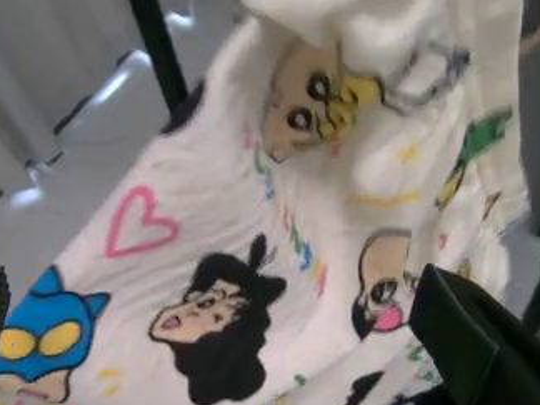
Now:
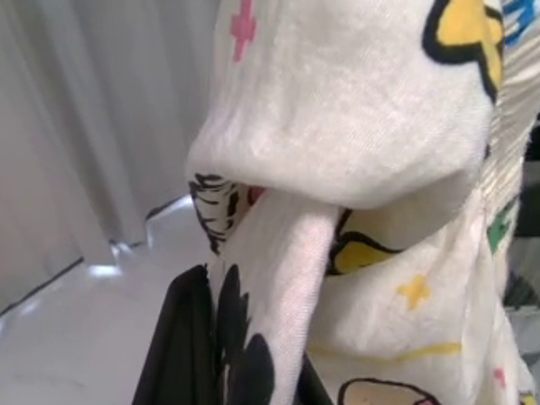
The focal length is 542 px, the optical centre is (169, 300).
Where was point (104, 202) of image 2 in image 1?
[6, 124]
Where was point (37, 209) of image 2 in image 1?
out of view
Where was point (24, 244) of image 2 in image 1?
out of view
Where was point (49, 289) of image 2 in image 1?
out of view
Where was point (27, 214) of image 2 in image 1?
out of view
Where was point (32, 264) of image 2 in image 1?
out of view
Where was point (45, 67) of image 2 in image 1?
out of view
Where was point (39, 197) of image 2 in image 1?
out of view
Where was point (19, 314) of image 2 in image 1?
out of view
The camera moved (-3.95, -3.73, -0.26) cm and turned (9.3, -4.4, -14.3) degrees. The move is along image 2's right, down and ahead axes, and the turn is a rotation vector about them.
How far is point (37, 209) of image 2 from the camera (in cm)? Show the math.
Match in image 1: out of view, so can't triangulate
Estimated depth ~ 148.4 cm
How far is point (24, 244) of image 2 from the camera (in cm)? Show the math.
Match in image 1: out of view, so can't triangulate
Estimated depth ~ 152.8 cm
